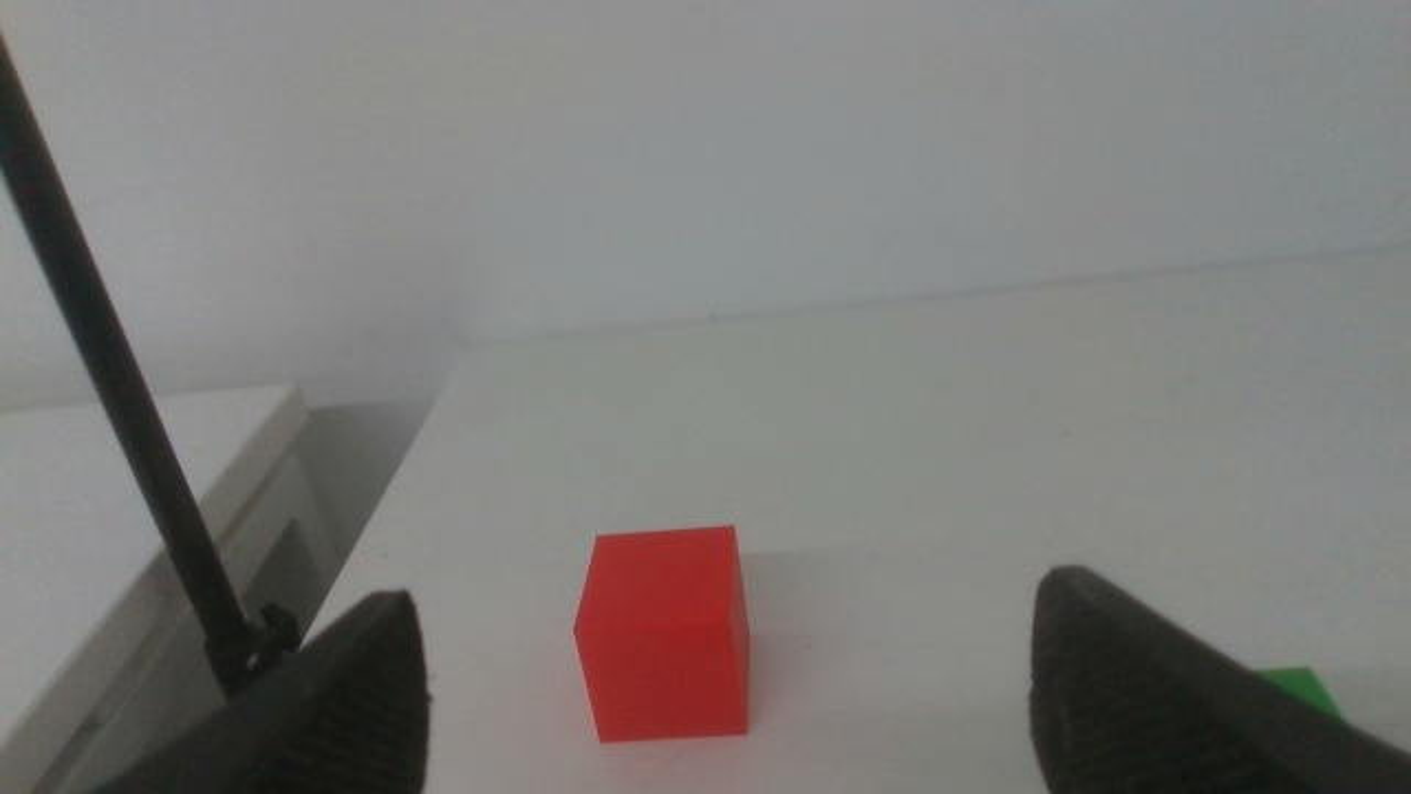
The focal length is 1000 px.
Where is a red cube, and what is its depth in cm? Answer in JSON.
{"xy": [658, 627], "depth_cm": 32.7}
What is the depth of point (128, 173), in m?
0.618
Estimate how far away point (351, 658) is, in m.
0.097
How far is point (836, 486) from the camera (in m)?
0.480
